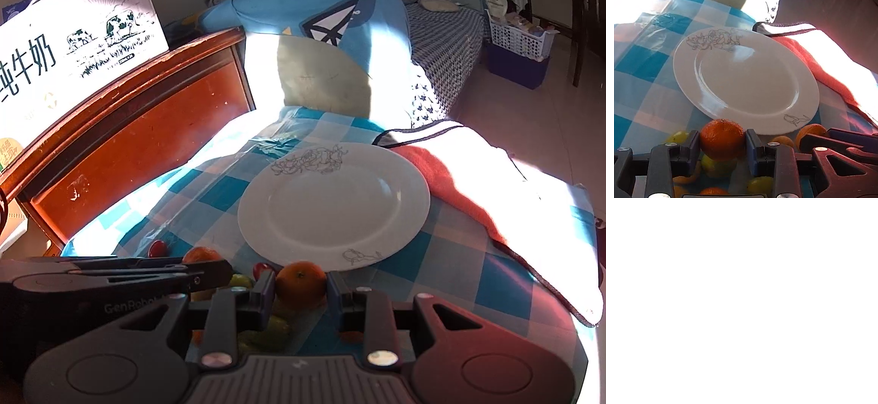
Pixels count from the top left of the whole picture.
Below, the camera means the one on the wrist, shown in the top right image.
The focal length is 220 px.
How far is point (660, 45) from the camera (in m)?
0.303
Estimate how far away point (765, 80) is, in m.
0.300
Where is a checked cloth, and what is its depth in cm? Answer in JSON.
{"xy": [629, 67], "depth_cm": 26.1}
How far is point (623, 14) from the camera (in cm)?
33.8
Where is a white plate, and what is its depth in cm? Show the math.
Position in the image: (748, 81)
Edge pixels: (674, 53), (818, 104)
Size in pixels = sqrt((818 - 674)**2 + (104 - 53)**2) = 153 px
Actual size ~ 20.2 cm
Distance = focal length * actual size / size in pixels = 220 * 20.2 / 153 = 29.0 cm
